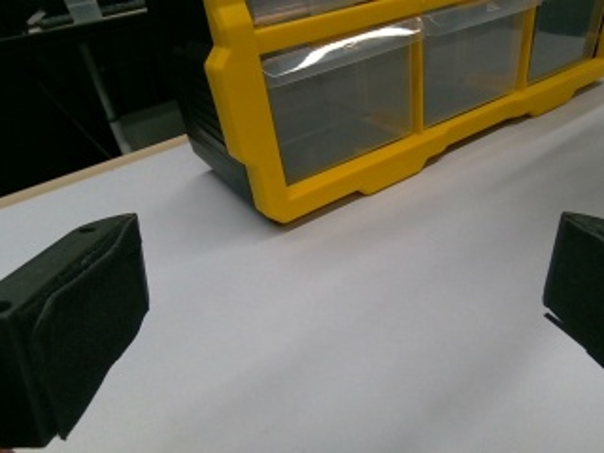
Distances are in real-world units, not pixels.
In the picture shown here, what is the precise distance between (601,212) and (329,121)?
17.4 cm

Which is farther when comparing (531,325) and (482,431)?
(531,325)

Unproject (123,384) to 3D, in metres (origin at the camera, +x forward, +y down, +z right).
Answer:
(0.187, 0.071, -0.080)

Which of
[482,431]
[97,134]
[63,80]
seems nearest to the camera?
[482,431]

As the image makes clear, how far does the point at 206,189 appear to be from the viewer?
13.31 inches

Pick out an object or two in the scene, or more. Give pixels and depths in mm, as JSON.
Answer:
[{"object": "yellow organizer", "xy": [408, 93], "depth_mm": 285}]

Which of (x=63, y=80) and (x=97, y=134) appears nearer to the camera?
(x=63, y=80)

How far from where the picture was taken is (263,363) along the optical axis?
0.606ft

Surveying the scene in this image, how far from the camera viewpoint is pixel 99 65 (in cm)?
122.8

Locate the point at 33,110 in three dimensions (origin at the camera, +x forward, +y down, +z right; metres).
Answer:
(1.247, -0.347, -0.802)

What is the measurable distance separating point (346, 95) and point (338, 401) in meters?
0.18

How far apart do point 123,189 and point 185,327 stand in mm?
197

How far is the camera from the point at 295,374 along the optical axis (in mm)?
177

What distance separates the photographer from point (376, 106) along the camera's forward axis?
27.8 cm

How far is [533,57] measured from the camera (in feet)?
1.12

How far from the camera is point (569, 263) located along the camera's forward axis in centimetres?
8.1

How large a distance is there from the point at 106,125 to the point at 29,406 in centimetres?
145.3

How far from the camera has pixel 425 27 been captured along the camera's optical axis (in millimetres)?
260
